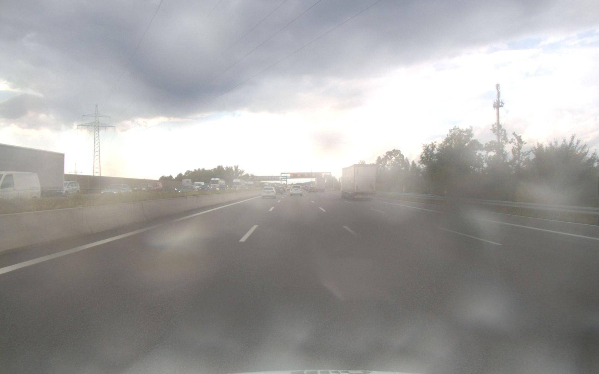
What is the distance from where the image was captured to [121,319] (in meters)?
5.74

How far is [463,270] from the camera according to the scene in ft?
30.9

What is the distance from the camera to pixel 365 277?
8.46 meters

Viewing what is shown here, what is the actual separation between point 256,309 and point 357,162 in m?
49.8

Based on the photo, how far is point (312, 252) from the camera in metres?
11.6

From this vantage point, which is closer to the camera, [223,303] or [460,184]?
[223,303]

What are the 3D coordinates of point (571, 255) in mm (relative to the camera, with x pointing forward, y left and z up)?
(11637, -6174, -1584)

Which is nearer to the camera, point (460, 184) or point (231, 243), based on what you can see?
point (231, 243)

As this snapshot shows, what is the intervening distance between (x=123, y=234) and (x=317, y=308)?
1088 centimetres

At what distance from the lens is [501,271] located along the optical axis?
911 cm

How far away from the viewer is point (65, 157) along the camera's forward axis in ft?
145

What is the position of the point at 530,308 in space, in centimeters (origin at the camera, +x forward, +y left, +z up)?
(644, -289, -152)

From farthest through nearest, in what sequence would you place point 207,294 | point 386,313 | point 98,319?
point 207,294, point 386,313, point 98,319

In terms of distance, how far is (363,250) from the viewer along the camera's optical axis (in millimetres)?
12187

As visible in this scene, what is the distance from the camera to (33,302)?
21.5ft

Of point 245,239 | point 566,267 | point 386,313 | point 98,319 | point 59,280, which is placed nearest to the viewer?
point 98,319

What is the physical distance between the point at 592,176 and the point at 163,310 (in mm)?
38496

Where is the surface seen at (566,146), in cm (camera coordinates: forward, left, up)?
(4031, -2094, 286)

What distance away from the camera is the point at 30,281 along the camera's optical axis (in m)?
8.01

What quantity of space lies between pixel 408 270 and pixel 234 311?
4297 mm

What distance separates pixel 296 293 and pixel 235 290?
92 centimetres

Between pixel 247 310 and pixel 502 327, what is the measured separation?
2950mm

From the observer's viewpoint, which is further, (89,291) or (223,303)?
(89,291)
